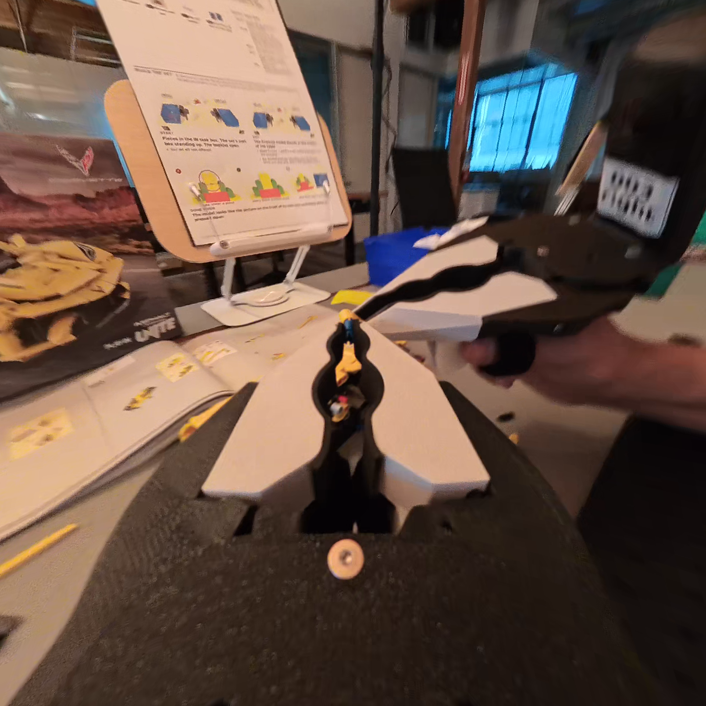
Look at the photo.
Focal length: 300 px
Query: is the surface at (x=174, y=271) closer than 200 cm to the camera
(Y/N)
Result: N.
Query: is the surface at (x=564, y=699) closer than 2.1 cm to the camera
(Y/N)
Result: N.
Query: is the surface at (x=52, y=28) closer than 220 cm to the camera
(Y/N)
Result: N.
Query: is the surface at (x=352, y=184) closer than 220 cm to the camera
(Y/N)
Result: N.
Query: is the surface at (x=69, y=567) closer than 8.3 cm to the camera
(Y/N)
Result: N.
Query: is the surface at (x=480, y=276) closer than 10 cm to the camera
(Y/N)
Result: N.
